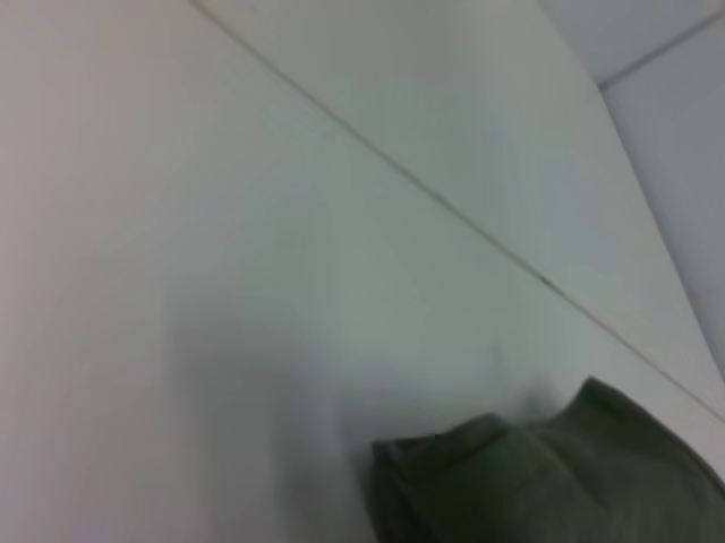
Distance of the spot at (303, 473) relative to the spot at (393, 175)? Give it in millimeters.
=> The segment joining the spot at (393, 175) and the spot at (303, 473) has a length of 183 millimeters.
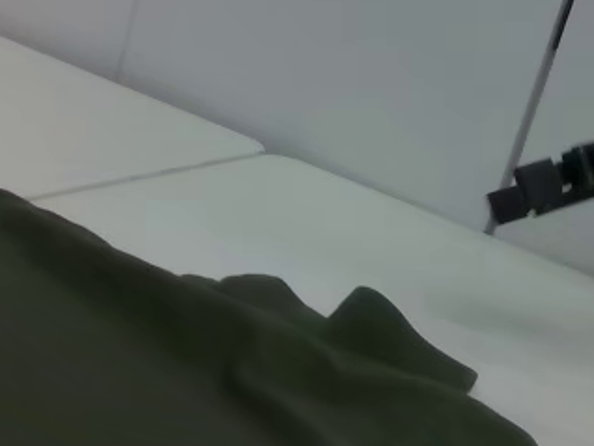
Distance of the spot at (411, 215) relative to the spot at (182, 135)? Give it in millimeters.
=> The segment joining the spot at (182, 135) and the spot at (411, 215) has a length of 199 millimeters.
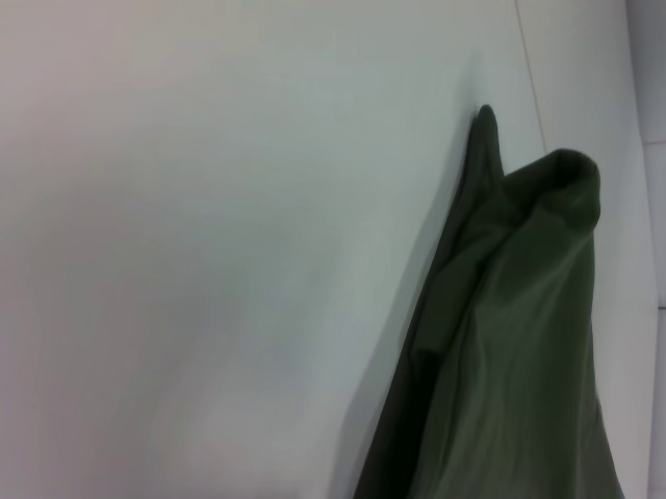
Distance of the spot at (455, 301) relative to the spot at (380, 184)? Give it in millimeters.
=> The segment joining the spot at (380, 184) and the spot at (455, 301) has a length of 61 millimeters.
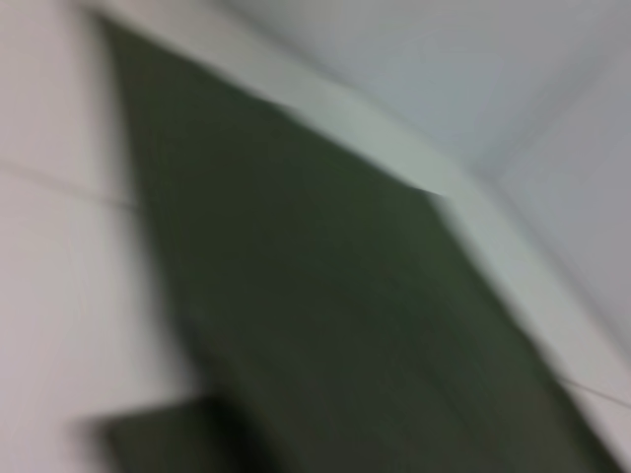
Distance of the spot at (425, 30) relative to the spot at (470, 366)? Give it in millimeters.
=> The segment joining the spot at (470, 366) and the spot at (425, 30) has a length of 661 millimeters.
